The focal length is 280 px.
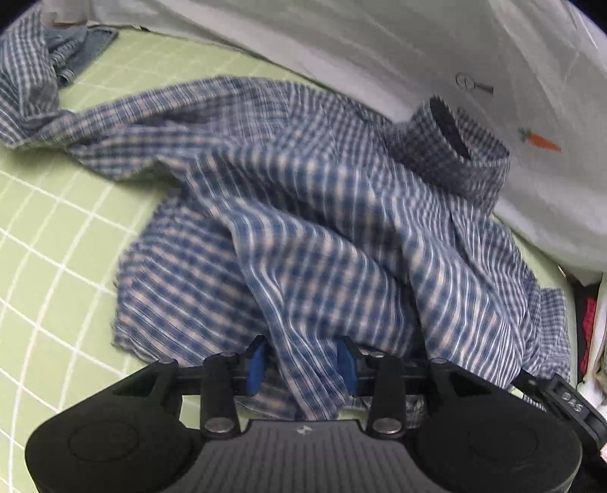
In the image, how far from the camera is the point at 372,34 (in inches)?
10.01

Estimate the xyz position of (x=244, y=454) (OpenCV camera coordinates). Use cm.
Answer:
(-1.2, 3.8, 4.9)

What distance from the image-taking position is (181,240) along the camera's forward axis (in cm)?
17.0

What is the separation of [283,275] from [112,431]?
0.12 m

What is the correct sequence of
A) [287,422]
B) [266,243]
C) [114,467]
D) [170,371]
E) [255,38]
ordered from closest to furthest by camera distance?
1. [114,467]
2. [287,422]
3. [170,371]
4. [266,243]
5. [255,38]

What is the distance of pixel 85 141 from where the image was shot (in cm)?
16.3

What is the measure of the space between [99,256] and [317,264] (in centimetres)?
15.6

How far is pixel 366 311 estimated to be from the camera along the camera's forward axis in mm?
161

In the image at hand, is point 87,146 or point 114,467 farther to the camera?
point 87,146

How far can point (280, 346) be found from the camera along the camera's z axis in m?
0.14

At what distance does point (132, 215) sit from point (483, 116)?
424 mm

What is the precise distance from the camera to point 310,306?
161 millimetres

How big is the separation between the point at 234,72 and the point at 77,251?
0.896ft

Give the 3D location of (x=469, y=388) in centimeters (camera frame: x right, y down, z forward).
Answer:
(5.5, 3.9, 7.6)

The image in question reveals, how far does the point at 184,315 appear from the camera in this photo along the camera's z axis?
0.522 feet

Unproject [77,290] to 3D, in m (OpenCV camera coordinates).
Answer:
(-0.159, 0.013, 0.152)

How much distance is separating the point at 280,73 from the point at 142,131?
224mm

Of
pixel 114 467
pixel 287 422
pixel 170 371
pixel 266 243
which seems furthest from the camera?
pixel 266 243

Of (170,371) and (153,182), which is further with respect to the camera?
(153,182)

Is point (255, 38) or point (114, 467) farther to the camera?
point (255, 38)

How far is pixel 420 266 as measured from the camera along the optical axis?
6.01 inches

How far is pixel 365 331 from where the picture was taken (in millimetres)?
158

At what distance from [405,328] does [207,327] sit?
0.12 m
